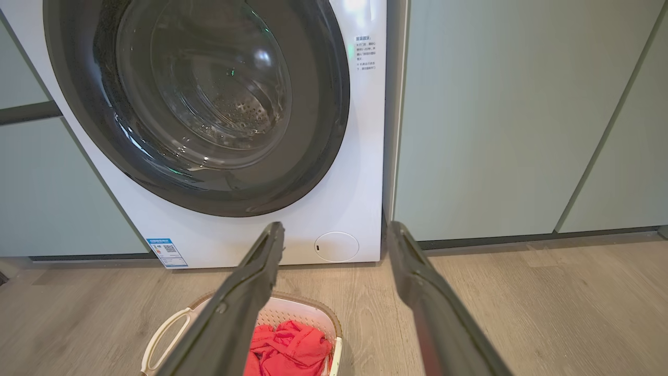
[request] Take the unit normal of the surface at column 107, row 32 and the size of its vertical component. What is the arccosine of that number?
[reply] approximately 60 deg
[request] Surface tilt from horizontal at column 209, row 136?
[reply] approximately 89 deg
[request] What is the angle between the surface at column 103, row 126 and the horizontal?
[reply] approximately 88 deg
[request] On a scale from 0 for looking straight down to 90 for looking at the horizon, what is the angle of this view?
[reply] approximately 57 deg
